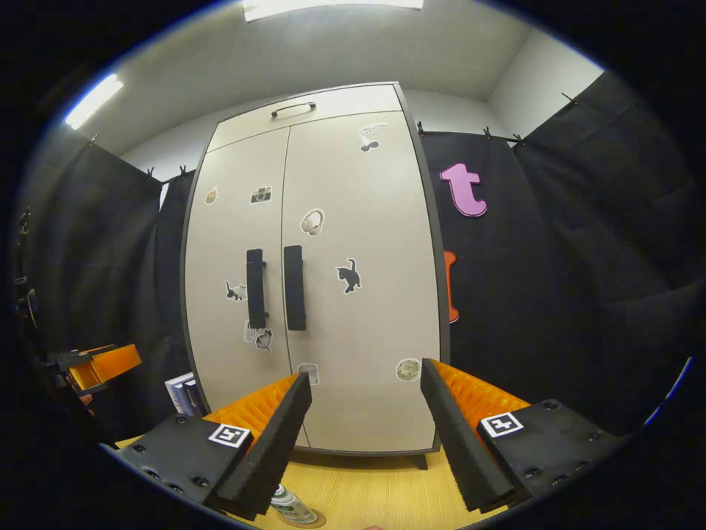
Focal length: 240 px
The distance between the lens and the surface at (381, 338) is 36 centimetres.
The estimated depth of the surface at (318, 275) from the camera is 38 centimetres.
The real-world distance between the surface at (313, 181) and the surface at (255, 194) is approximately 12 centimetres.
